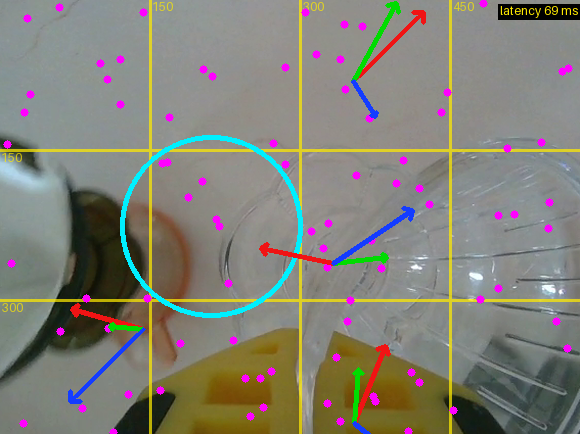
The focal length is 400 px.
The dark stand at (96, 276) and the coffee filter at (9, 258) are 0.08 m apart.
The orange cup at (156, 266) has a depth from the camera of 0.32 m.
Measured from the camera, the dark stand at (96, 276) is 0.23 m away.
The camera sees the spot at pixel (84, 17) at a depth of 0.36 m.
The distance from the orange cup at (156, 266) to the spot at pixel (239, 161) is 0.11 m.
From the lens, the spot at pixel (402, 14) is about 0.34 m away.
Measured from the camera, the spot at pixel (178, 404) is 0.06 m away.
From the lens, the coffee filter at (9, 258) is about 0.15 m away.
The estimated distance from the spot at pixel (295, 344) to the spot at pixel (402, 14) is 0.35 m.
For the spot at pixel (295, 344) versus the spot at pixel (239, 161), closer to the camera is the spot at pixel (295, 344).
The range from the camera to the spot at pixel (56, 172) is 0.16 m.
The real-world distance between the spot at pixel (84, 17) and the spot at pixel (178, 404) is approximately 0.40 m.
